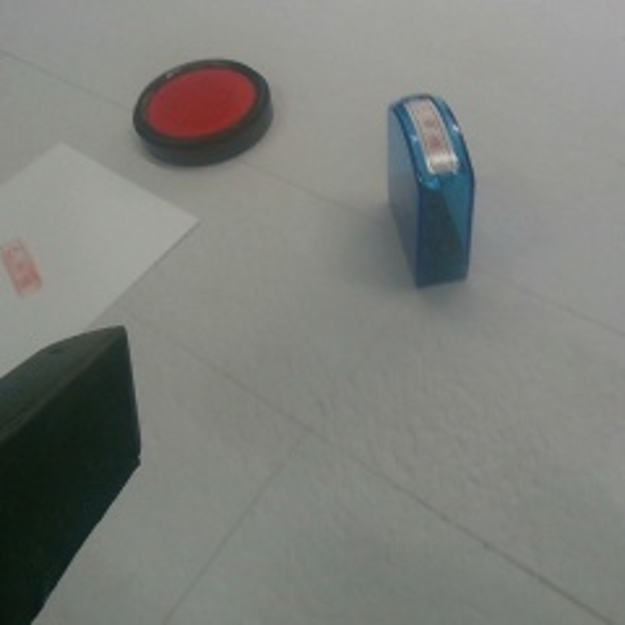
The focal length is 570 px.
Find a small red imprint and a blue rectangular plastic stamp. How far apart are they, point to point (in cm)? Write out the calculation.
Small red imprint: at (16, 259), depth ~ 25.0 cm
Blue rectangular plastic stamp: at (430, 180), depth ~ 18.4 cm
Difference in the image plane ~ 17.7 cm
Depth difference = 25.0 - 18.4 = 6.6 cm
Distance = sqrt(difference in the image plane**2 + depth difference**2) = sqrt(17.7**2 + 6.6**2) = 18.9 cm
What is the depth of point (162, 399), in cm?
20.7
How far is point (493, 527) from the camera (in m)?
0.174
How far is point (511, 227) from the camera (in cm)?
23.8
